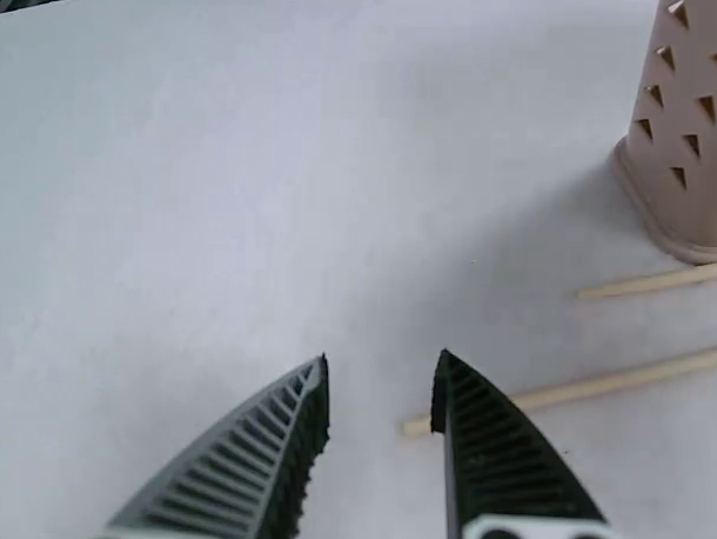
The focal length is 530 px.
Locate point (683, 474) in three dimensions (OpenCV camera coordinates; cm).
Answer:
(9.4, 6.0, 15.8)

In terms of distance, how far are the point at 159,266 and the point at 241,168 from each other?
0.06m

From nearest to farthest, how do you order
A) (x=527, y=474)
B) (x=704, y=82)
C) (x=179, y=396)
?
(x=527, y=474) → (x=704, y=82) → (x=179, y=396)

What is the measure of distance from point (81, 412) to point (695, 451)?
205mm

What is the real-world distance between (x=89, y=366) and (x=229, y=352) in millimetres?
57

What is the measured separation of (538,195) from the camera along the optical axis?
207mm

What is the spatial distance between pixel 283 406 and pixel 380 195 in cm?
12.4

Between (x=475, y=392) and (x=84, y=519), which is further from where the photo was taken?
(x=84, y=519)

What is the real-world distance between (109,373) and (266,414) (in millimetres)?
120

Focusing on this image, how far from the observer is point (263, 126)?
9.78 inches

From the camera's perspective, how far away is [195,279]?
21.5 centimetres

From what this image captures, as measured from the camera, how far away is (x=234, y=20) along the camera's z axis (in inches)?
11.79

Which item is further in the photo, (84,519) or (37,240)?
(37,240)

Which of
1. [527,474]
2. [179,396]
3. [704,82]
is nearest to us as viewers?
[527,474]

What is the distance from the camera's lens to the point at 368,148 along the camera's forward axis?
0.760ft

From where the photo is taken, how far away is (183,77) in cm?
27.7

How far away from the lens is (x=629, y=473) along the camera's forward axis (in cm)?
16.0

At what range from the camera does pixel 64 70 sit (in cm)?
30.3

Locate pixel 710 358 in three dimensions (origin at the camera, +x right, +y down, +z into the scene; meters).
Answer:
(0.110, 0.028, 0.170)

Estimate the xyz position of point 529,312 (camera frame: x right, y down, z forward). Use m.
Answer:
(0.059, 0.015, 0.187)

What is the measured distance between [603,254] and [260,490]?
0.495 feet

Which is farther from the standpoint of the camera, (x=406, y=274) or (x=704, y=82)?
(x=406, y=274)

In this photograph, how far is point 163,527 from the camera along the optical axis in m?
0.08
